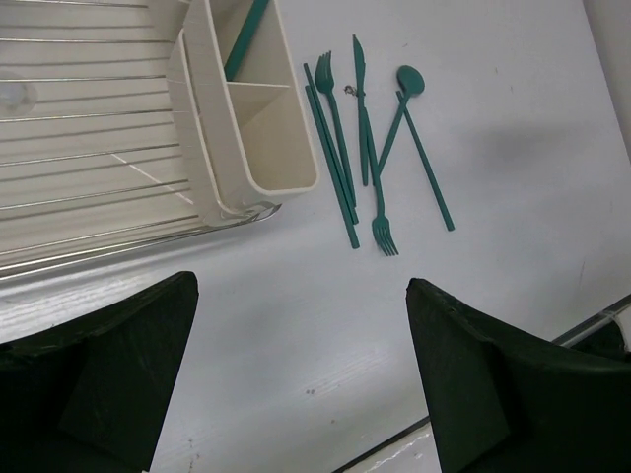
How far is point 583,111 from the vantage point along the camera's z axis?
65.4cm

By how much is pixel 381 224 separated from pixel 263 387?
0.217m

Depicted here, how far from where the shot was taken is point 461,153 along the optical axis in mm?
520

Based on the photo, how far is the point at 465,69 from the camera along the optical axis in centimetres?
54.5

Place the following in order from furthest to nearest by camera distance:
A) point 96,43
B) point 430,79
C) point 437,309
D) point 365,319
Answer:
point 430,79 → point 365,319 → point 96,43 → point 437,309

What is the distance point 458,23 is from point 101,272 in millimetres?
563

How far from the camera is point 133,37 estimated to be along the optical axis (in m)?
0.344

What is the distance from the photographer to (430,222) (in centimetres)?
48.0

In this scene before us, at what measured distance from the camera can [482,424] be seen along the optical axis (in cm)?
8.2

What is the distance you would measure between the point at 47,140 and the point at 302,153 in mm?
224

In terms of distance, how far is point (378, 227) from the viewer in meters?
0.444

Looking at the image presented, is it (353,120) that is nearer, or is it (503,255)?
(353,120)

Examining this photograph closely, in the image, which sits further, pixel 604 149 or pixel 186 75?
pixel 604 149

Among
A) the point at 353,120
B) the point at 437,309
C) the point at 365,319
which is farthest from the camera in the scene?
the point at 353,120

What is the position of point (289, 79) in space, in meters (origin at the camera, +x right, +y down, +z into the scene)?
(-0.015, -0.093, 0.224)

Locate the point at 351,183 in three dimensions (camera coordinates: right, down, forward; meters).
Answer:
(0.040, -0.063, 0.434)

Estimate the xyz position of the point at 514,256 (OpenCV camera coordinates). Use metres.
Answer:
(0.276, 0.023, 0.536)

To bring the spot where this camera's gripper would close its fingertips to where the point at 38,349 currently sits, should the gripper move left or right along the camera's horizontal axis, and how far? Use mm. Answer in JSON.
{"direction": "left", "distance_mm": 47}

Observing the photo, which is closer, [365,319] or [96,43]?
[96,43]

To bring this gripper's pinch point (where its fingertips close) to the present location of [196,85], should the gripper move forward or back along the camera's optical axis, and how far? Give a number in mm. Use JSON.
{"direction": "forward", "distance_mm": 78}

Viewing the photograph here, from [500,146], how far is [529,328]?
26.0 cm

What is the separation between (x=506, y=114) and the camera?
1.864 feet

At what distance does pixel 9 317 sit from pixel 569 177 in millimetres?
734

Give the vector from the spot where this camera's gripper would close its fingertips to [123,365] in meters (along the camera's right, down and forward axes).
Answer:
(-0.042, 0.015, -0.054)

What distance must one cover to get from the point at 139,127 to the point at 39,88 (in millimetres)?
77

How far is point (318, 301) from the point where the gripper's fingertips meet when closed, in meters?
0.257

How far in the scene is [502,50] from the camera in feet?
1.918
